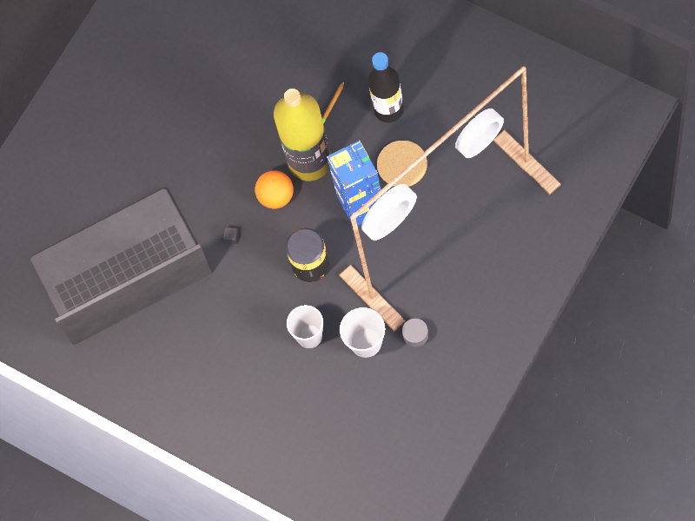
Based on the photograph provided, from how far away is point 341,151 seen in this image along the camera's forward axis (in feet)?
13.66

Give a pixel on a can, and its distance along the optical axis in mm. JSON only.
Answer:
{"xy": [307, 254], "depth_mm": 4203}

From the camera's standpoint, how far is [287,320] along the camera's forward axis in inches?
164.90

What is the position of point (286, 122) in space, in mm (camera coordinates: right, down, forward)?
(-115, -259, 4145)

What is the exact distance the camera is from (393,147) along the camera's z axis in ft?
14.37

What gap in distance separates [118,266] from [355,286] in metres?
0.47

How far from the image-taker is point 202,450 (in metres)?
4.20

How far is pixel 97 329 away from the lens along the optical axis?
14.041ft

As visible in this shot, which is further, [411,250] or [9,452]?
[9,452]

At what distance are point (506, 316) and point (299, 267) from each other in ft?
1.35

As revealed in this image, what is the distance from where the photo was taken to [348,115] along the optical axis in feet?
14.48

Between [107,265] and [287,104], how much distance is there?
1.708ft

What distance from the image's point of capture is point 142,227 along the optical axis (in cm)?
435.9

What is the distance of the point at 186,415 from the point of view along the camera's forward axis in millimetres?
4230

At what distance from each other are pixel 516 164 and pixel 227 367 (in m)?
0.70

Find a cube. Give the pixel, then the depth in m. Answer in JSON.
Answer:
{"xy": [230, 235], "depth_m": 4.322}

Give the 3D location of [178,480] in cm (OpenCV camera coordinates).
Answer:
(-31.6, 41.2, 412.8)

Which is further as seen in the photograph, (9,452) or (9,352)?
(9,452)
